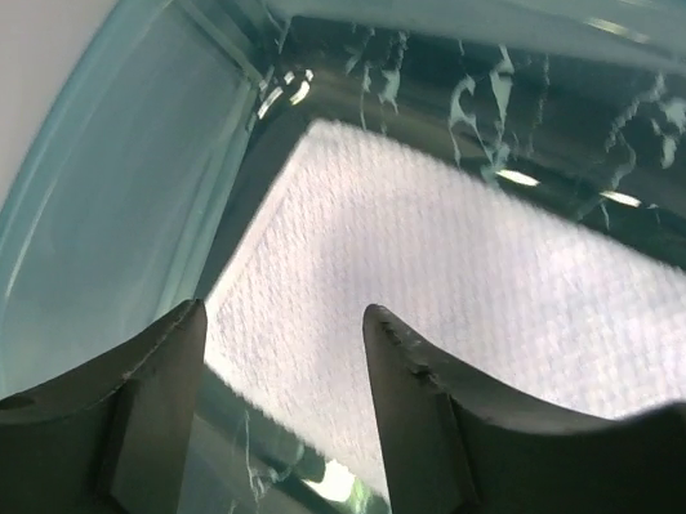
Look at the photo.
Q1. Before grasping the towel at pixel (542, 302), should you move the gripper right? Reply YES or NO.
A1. YES.

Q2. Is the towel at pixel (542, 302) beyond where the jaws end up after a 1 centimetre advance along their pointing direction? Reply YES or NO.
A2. YES.

